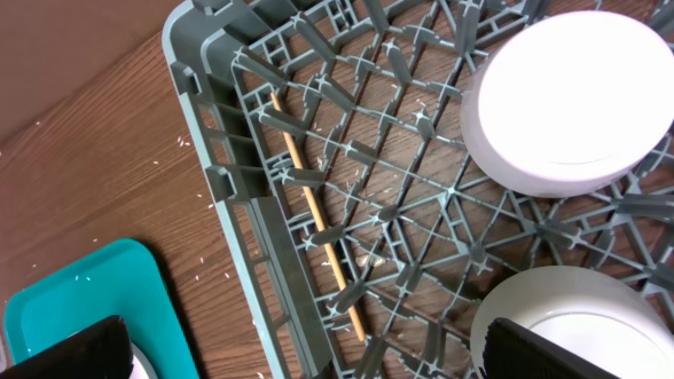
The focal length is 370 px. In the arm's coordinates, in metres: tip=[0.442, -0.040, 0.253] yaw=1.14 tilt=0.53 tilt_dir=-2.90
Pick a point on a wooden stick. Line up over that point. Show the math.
Wooden stick: at (336, 269)
Where the gripper would land: (404, 237)
Error right in the image ≈ -0.057 m
Error up in the image ≈ -0.029 m
Image right, in the arm's axes = (cos(yaw), sin(yaw)) = (cos(1.14), sin(1.14)) = (0.418, 0.909)
Image up, in the arm's axes = (-sin(yaw), cos(yaw)) = (-0.909, 0.418)
Move = error right × image right + error up × image up = -0.057 × (0.418, 0.909) + (-0.029) × (-0.909, 0.418) = (0.003, -0.064) m
New position = tip + move = (0.442, -0.040) + (0.003, -0.064) = (0.445, -0.104) m
Length of the move = √(0.003² + (-0.064)²) = 0.064 m
Lined up to begin with (within 0.02 m)? 0.064 ≥ 0.02, so no
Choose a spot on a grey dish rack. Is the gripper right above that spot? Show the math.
Grey dish rack: at (226, 36)
Where the gripper would land: (404, 237)
Error right in the image ≈ -0.158 m
Error up in the image ≈ 0.183 m
Image right, in the arm's axes = (cos(yaw), sin(yaw)) = (cos(1.14), sin(1.14)) = (0.418, 0.909)
Image up, in the arm's axes = (-sin(yaw), cos(yaw)) = (-0.909, 0.418)
Move = error right × image right + error up × image up = -0.158 × (0.418, 0.909) + 0.183 × (-0.909, 0.418) = (-0.232, -0.067) m
New position = tip + move = (0.442, -0.040) + (-0.232, -0.067) = (0.210, -0.107) m
Length of the move = √((-0.232)² + (-0.067)²) = 0.241 m
Lined up (within 0.02 m)? 0.241 ≥ 0.02, so no
